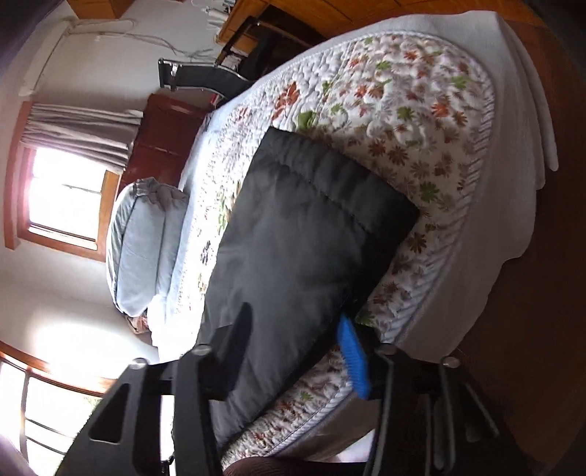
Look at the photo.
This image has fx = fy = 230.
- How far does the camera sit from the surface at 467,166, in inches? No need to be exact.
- 4 in
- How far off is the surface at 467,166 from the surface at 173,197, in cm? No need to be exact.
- 122 cm
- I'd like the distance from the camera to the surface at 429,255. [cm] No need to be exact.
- 13 cm
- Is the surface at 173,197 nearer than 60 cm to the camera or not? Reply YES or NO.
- NO
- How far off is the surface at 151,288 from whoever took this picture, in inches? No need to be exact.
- 42 in
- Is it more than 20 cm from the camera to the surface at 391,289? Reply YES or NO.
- NO
